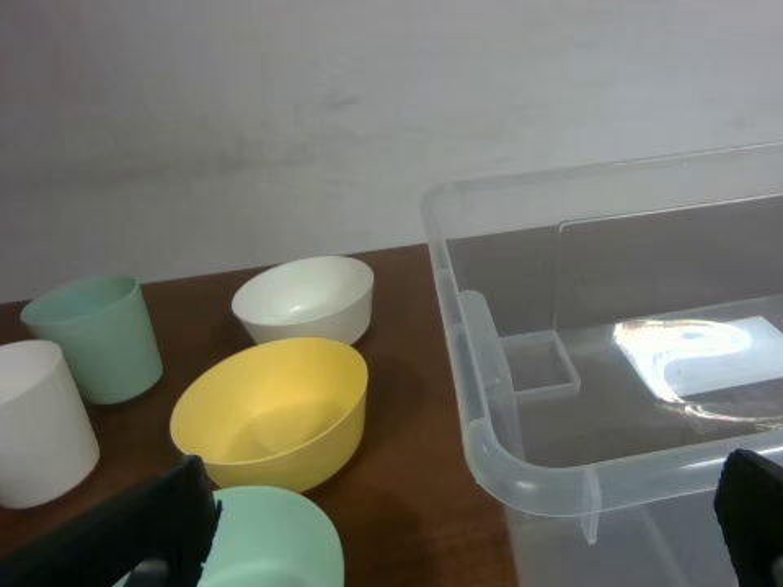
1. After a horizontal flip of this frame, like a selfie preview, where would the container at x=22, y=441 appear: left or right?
right
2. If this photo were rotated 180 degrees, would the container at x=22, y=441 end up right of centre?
yes
